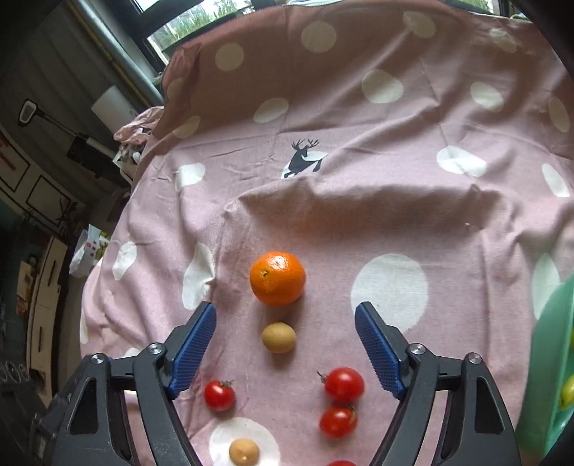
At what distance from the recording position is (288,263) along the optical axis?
0.564 feet

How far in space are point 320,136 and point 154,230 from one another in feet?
0.913

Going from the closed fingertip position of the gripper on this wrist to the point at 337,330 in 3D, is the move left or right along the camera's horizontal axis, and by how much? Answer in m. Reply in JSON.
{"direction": "right", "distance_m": 0.041}

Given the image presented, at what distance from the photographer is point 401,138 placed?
22.1 centimetres

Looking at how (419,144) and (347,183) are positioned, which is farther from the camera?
(419,144)

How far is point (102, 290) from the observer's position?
28.1cm

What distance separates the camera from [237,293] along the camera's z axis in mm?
205

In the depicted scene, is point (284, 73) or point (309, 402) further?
point (284, 73)

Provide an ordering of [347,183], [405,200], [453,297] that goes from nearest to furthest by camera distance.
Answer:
1. [453,297]
2. [405,200]
3. [347,183]

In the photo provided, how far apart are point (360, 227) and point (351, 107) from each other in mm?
204

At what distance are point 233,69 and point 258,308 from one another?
45.5 cm

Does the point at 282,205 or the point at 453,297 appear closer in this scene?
the point at 453,297

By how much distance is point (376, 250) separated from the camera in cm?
18.5

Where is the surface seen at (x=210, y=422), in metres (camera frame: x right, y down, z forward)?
(-0.071, 0.168, 0.150)

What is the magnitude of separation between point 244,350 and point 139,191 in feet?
1.234

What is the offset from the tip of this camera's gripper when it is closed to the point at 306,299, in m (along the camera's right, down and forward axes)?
(0.017, 0.010, 0.061)

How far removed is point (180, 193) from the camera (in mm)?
300

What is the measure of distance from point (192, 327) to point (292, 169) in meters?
0.224

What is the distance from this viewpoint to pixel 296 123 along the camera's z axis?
302 millimetres

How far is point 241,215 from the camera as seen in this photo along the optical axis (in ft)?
0.723

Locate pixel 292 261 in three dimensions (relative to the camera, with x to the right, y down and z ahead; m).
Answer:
(0.005, 0.012, 0.175)

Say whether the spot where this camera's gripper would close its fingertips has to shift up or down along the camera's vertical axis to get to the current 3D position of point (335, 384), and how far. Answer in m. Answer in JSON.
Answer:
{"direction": "down", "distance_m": 0.061}

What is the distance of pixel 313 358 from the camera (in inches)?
6.48

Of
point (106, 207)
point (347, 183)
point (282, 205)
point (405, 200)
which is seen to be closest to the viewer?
point (405, 200)

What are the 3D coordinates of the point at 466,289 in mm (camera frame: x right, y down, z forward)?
(151, 37, 137)

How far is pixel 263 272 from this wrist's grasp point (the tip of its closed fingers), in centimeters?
4.6

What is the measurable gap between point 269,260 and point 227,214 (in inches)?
2.99
